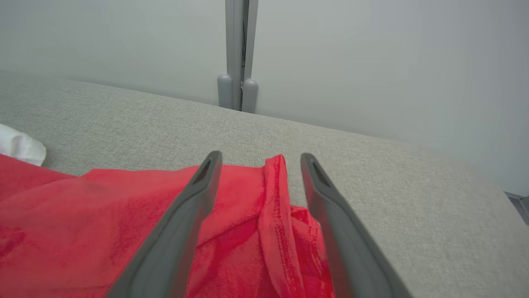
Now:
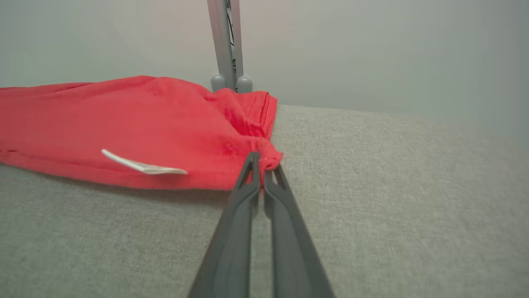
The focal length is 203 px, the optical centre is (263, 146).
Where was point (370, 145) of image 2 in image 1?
[375, 175]
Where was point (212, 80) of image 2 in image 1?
[219, 79]
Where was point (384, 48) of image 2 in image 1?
[388, 70]
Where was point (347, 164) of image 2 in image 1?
[355, 194]
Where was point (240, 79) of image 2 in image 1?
[247, 81]
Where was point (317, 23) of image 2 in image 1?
[330, 39]
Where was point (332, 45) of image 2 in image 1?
[340, 60]
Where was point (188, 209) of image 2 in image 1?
hidden
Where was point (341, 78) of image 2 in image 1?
[345, 91]
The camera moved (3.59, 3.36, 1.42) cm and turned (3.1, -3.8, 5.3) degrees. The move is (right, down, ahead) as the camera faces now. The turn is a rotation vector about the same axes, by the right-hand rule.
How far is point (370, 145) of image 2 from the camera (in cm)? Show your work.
Match in image 1: (375, 175)
Lens distortion: small
Corrected for the turn = (375, 175) rotated by (-3.1, 3.8, -5.3) degrees = (397, 176)
Shift in y = 176 - 145 = 31 px
Pixels from centre = 176 - 146 = 30 px
Depth = (focal length * move down - pixels from centre * move ahead) / shift = (203 * 3.36 - 30 * 1.42) / 31 = (682.08 - 42.6) / 31 = 639.48 / 31 = 20.6 cm
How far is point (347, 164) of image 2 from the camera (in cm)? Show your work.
Match in image 1: (355, 194)
Lens distortion: small
Corrected for the turn = (355, 194) rotated by (-3.1, 3.8, -5.3) degrees = (378, 198)
Shift in y = 198 - 164 = 34 px
Pixels from centre = 198 - 146 = 52 px
Depth = (focal length * move down - pixels from centre * move ahead) / shift = (203 * 3.36 - 52 * 1.42) / 34 = (682.08 - 73.84) / 34 = 608.24 / 34 = 17.9 cm
